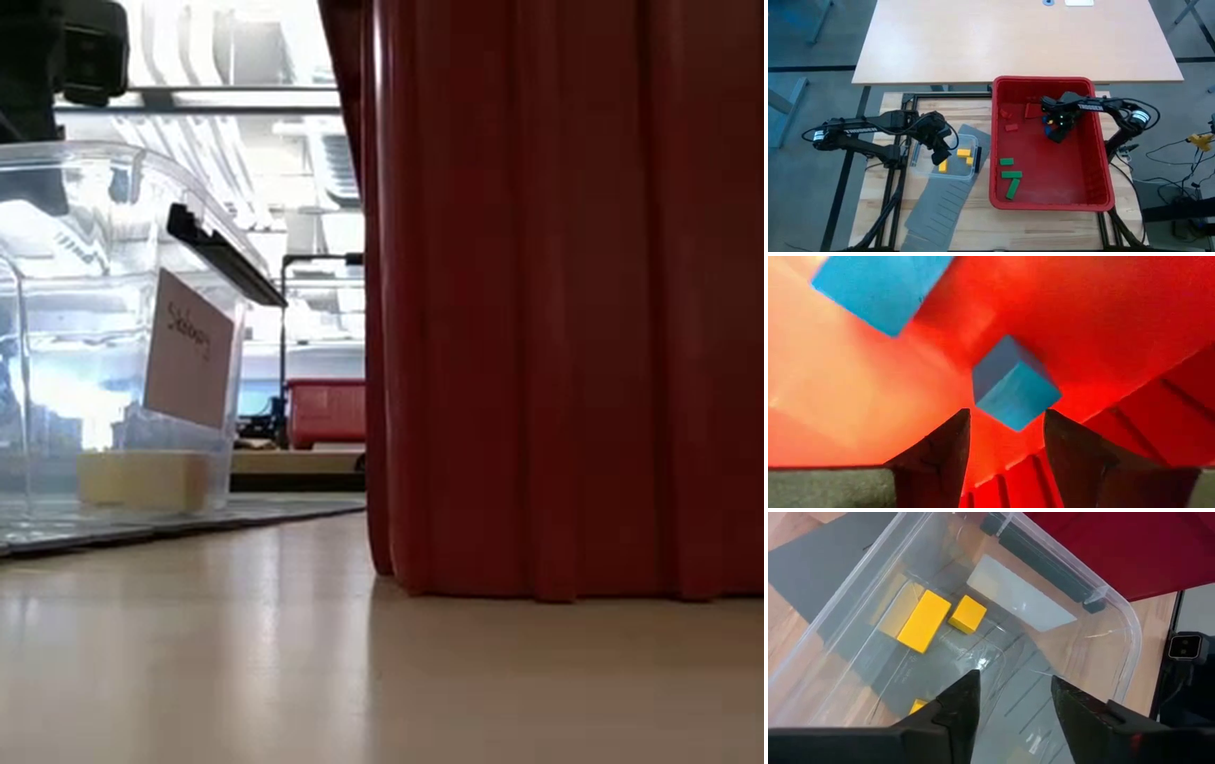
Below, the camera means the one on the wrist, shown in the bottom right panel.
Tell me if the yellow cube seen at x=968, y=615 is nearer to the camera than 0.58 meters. Yes.
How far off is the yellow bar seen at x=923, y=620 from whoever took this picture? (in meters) The yellow bar seen at x=923, y=620 sits about 0.232 meters away.
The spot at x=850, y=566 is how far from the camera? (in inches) Roughly 9.5 inches from the viewpoint.
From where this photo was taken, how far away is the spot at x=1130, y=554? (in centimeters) I'd estimate 23.5 centimeters.
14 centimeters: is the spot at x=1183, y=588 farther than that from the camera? Yes.
